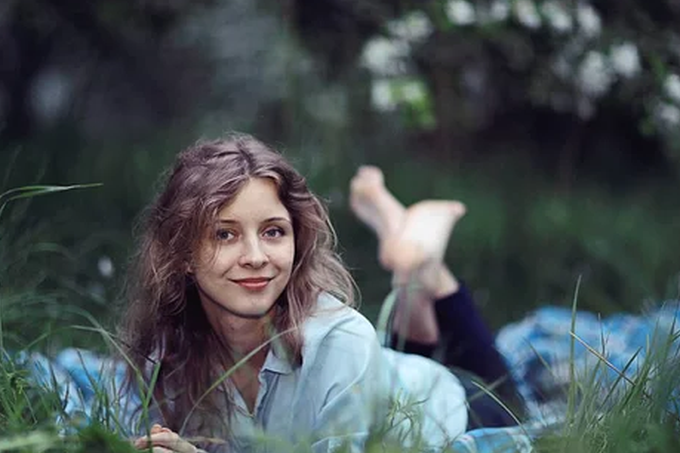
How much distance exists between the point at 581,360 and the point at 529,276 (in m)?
0.84

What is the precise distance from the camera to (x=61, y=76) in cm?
616

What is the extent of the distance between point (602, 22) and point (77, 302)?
198 cm

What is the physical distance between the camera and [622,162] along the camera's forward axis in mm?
5862

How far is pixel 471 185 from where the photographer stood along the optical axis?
480cm

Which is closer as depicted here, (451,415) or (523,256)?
(451,415)

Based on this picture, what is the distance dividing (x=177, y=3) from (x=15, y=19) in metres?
0.68

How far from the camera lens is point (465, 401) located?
1842 mm

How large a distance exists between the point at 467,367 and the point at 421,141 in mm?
4438

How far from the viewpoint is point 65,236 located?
2.91 meters

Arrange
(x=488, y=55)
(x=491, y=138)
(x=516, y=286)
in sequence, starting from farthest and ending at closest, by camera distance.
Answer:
1. (x=491, y=138)
2. (x=488, y=55)
3. (x=516, y=286)

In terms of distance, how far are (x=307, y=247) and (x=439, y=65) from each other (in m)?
2.22

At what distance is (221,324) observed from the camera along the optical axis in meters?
1.82

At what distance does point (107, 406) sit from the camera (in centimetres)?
156

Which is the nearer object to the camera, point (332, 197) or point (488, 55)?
point (332, 197)

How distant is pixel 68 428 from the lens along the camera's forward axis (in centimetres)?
156

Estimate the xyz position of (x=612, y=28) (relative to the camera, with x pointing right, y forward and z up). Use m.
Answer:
(0.90, 3.27, 0.66)

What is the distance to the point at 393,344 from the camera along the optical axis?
102 inches

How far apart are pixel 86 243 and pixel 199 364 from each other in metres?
1.22

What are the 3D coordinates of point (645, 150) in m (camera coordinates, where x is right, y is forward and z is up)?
(1.83, 5.92, 0.46)

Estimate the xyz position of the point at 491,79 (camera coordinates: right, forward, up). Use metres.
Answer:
(0.82, 5.37, 0.81)

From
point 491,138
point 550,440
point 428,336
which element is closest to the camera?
point 550,440
